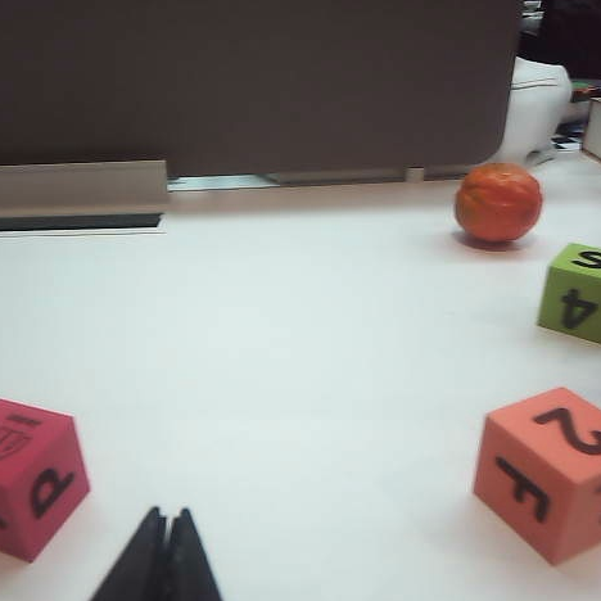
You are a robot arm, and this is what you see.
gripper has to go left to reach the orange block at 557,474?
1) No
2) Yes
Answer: 1)
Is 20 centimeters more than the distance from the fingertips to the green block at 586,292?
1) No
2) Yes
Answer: 1)
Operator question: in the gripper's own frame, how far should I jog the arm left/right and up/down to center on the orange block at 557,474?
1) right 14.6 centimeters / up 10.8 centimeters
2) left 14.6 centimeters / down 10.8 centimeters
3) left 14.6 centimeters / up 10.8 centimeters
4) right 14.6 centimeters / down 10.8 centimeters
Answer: 4)
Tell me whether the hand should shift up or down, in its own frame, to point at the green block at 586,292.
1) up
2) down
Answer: 2)
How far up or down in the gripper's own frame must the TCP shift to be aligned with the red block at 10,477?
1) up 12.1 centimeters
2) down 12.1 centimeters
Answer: 2)
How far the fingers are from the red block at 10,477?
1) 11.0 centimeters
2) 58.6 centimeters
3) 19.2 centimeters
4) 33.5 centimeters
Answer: 3)
